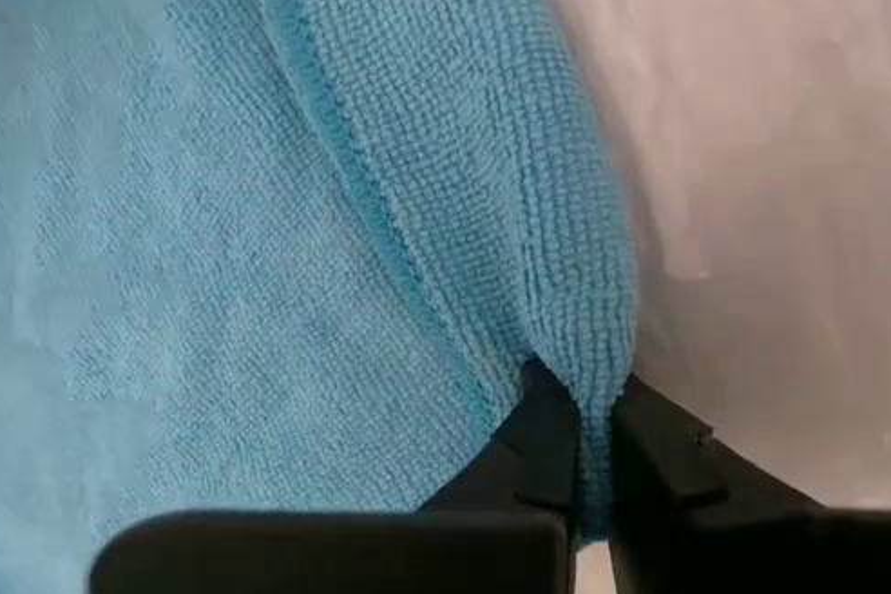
The horizontal offset in the image from the tool tip to the cloth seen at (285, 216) is 6.6 cm left.
The end-effector-frame vertical offset from the gripper line to the cloth comes out to 2.8 cm up.
In camera coordinates, the cloth has a depth of 13.2 cm.
